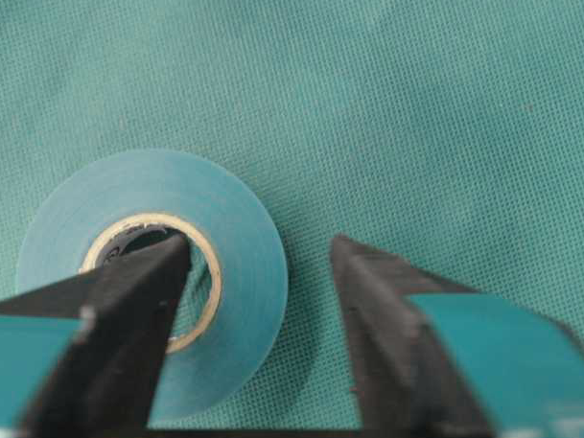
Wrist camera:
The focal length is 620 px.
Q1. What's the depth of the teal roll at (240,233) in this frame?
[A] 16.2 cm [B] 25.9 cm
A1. A

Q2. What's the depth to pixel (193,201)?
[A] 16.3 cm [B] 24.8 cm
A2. A

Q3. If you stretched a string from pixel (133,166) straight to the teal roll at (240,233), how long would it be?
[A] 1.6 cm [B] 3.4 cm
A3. B

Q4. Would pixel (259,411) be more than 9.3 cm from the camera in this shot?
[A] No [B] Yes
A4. B

